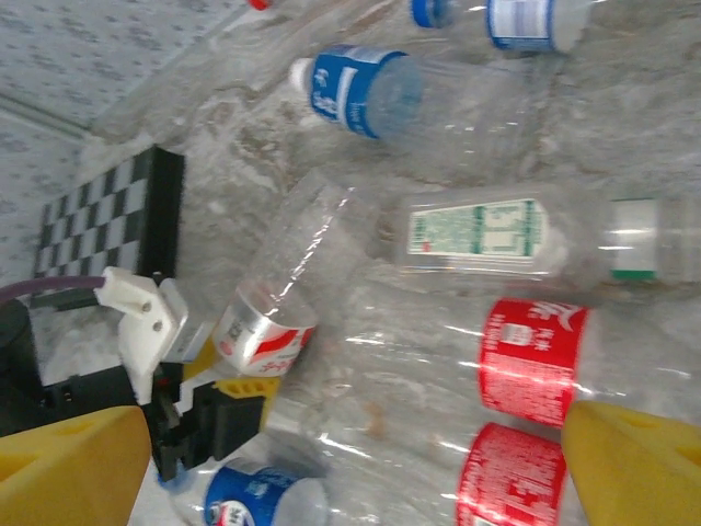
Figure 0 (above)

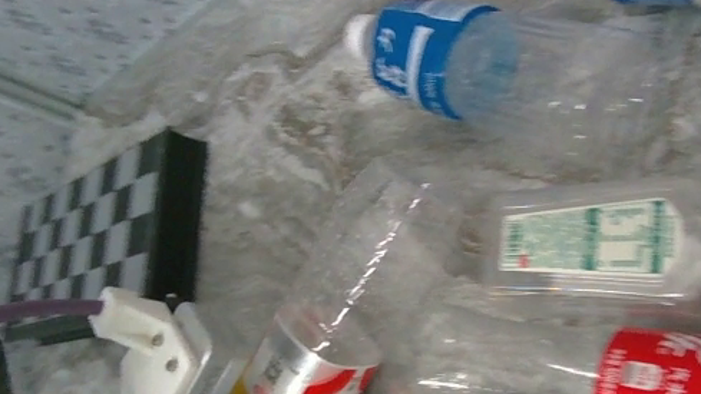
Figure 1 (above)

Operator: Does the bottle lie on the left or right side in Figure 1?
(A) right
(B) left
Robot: A
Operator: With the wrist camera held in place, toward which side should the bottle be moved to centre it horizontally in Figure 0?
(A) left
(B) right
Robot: A
